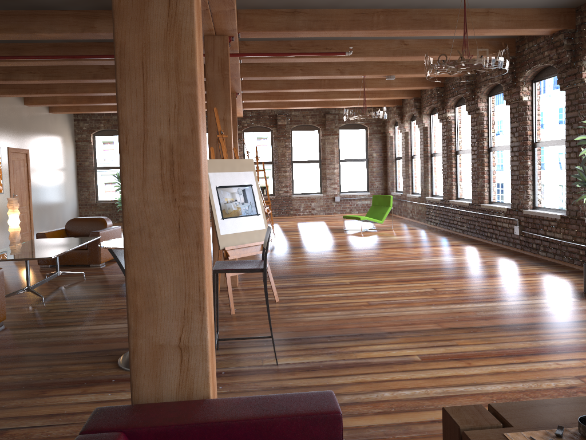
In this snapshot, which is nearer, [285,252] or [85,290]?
[85,290]

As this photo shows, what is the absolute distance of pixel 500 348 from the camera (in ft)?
12.8

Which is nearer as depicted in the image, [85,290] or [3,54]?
[85,290]

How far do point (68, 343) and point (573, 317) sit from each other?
4.49m

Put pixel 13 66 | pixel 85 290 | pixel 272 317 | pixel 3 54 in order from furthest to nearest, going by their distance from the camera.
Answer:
pixel 13 66
pixel 3 54
pixel 85 290
pixel 272 317

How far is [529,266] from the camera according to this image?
7001 mm

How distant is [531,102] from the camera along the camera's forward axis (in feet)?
26.0

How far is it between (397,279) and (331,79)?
553cm

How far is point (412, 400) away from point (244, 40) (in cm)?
593

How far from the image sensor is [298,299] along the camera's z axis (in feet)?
18.3

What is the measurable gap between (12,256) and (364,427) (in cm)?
459

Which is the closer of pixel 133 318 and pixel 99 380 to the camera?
pixel 133 318

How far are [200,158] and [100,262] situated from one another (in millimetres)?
6868

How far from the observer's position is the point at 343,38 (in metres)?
7.63

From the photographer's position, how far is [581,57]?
645 cm

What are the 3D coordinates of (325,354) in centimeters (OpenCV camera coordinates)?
(25, 121, 388)

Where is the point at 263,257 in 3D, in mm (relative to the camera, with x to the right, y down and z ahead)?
(-236, 488, 4058)

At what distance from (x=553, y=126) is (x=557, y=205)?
45.9 inches

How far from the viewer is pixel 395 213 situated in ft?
49.2

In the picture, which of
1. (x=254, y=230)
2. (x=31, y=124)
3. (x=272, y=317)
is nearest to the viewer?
(x=272, y=317)

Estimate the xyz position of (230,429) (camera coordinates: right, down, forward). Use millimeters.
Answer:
(-206, 764, 1666)

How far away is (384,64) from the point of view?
930cm

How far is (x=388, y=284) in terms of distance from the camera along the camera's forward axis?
6.17m
